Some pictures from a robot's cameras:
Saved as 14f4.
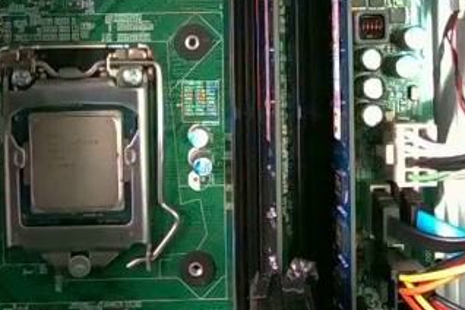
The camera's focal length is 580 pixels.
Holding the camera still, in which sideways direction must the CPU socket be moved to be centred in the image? right
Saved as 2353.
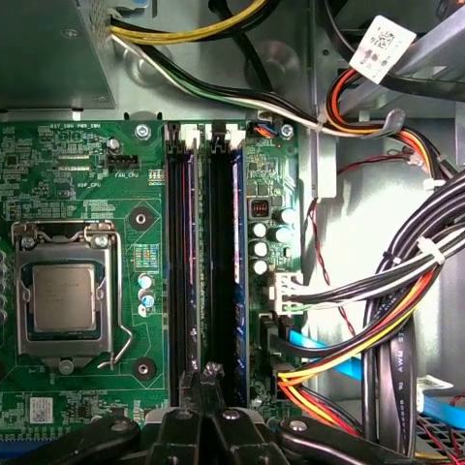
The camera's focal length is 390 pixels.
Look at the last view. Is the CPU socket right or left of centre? left
